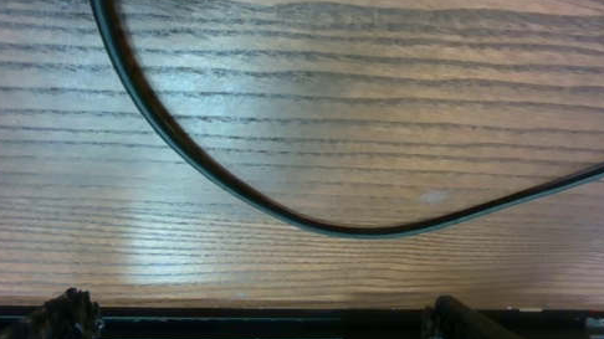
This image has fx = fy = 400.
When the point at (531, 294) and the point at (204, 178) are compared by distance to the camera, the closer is the point at (204, 178).
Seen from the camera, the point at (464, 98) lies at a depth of 6.3 inches.
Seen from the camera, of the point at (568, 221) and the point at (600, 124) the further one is the point at (568, 221).
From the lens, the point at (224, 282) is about 8.7 inches away.
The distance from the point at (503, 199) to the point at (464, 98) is 3.0 inches.
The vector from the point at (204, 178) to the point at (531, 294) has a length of 10.1 inches.
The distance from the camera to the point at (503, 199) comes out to 8.3 inches.
